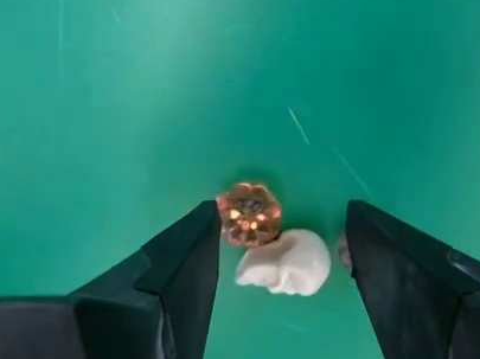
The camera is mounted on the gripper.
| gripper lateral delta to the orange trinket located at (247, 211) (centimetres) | 1.0 to the left |
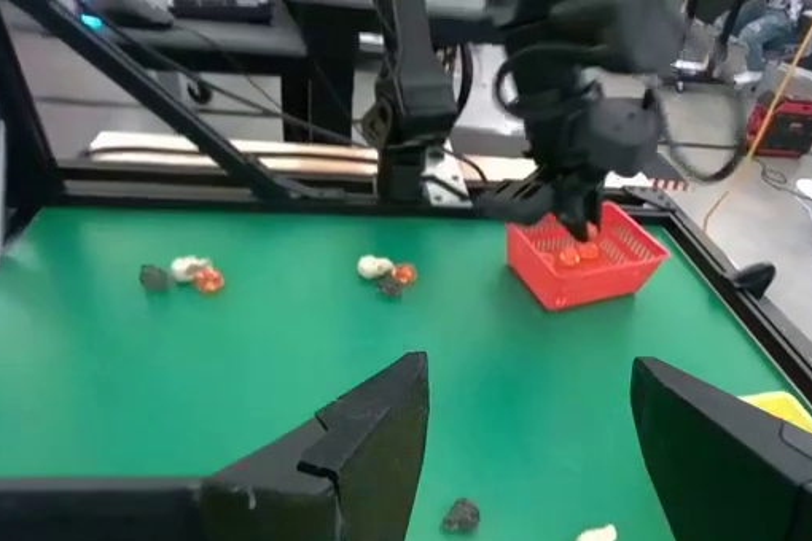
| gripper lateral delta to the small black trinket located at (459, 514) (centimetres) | 2.8 to the left |
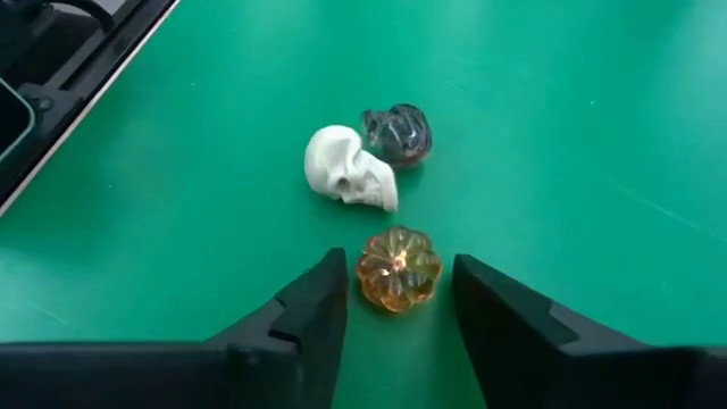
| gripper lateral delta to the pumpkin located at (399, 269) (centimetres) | 0.2 to the left |
